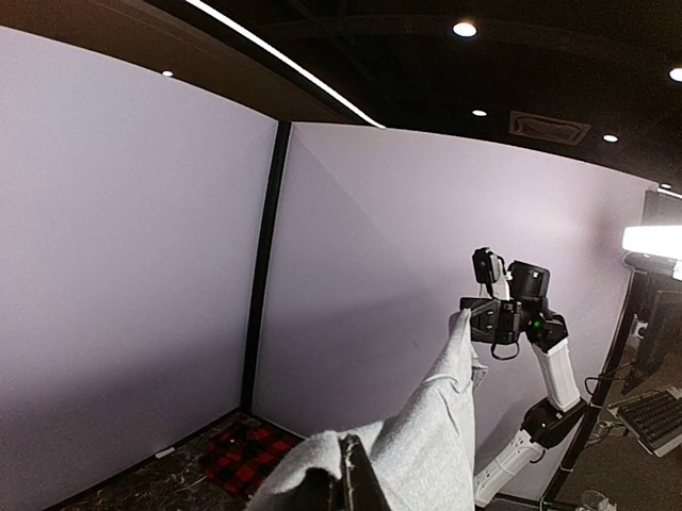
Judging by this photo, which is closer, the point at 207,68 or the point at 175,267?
the point at 175,267

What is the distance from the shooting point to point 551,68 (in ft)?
7.898

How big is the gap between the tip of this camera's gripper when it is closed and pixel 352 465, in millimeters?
19

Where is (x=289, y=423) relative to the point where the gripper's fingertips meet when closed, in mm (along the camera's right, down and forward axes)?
(-144, 499, 1034)

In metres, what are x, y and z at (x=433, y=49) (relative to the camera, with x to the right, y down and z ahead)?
(0.903, -1.847, 2.820)

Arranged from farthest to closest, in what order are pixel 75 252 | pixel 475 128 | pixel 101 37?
1. pixel 475 128
2. pixel 101 37
3. pixel 75 252

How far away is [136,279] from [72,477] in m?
0.505

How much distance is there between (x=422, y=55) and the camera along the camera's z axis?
9.715 feet

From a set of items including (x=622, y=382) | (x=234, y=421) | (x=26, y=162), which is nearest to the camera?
(x=26, y=162)

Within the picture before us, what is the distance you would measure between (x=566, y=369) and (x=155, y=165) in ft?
3.064

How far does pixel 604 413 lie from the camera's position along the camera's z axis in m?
0.678

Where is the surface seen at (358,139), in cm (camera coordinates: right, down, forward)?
(7.2, -31.7, 95.8)

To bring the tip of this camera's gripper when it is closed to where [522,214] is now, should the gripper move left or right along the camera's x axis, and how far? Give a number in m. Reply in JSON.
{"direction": "right", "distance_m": 0.451}

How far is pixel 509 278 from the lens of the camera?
57.1cm

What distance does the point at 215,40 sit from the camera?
9.308ft

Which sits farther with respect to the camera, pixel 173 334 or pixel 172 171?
pixel 173 334

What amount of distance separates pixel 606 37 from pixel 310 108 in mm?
3478

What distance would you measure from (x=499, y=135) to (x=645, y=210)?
12.598 feet

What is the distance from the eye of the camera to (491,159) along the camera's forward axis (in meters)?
0.808

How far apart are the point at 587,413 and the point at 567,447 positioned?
0.399 ft

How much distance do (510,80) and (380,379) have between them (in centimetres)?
309.1

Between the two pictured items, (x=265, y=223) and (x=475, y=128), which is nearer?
(x=265, y=223)

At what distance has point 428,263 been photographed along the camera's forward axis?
899 millimetres

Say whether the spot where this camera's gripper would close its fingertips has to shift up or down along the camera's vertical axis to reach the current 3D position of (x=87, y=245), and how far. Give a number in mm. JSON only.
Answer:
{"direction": "up", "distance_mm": 76}

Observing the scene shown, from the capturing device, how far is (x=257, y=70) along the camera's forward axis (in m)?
3.441

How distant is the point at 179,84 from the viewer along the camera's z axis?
69.1cm

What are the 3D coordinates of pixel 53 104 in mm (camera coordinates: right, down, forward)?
(-467, -255, 454)
